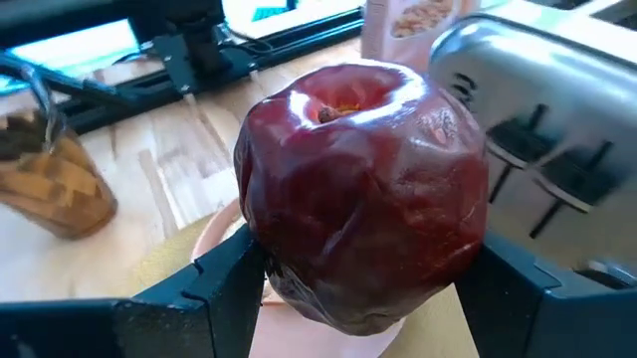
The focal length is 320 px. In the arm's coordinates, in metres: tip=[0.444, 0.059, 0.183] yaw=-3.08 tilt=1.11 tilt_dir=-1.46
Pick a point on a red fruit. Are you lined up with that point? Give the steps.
Red fruit: at (361, 162)
Going straight down, the gripper lands at: (355, 235)
Offset right in the picture: about 0.001 m
Offset up in the picture: about -0.015 m (measured parallel to the ground, though from here the point appears above the landing spot)
Picture right, in the arm's axes = (cos(yaw), sin(yaw)) = (cos(-3.08), sin(-3.08)) = (-0.998, -0.062)
Picture up, in the arm's axes = (-sin(yaw), cos(yaw)) = (0.062, -0.998)
Move = offset right * picture right + offset up * picture up = 0.001 * (-0.998, -0.062) + (-0.015) * (0.062, -0.998) = (-0.002, 0.015) m
Target = tip + move = (0.444, 0.059) + (-0.002, 0.015) = (0.442, 0.074) m
Length of the move = sqrt((-0.002)^2 + 0.015^2) = 0.015 m
Lined up (within 0.02 m)? 0.015 < 0.02, so yes
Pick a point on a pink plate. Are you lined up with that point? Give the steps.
Pink plate: at (291, 336)
Going straight down, the gripper lands at: (355, 235)
Offset right in the picture: about -0.056 m
Offset up in the picture: about 0.021 m (measured parallel to the ground, though from here the point appears below the landing spot)
Picture right, in the arm's axes = (cos(yaw), sin(yaw)) = (cos(-3.08), sin(-3.08)) = (-0.998, -0.062)
Picture up, in the arm's axes = (-sin(yaw), cos(yaw)) = (0.062, -0.998)
Move = offset right * picture right + offset up * picture up = -0.056 * (-0.998, -0.062) + 0.021 * (0.062, -0.998) = (0.057, -0.017) m
Target = tip + move = (0.444, 0.059) + (0.057, -0.017) = (0.501, 0.042) m
Length of the move = sqrt(0.057^2 + (-0.017)^2) = 0.059 m
Lined up (within 0.02 m)? 0.059 >= 0.02, so no
